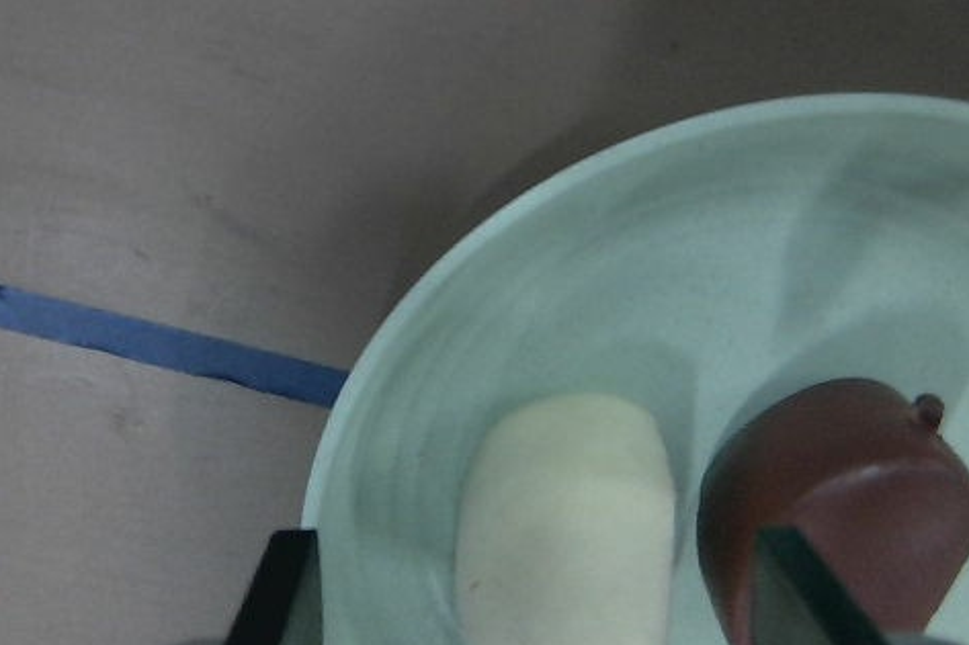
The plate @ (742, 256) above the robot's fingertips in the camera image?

Yes.

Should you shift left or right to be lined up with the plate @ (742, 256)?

Right.

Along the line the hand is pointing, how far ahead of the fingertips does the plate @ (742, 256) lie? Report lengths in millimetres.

37 millimetres.

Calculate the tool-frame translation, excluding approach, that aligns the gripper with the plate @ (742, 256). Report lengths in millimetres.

45 millimetres right / 49 millimetres up.

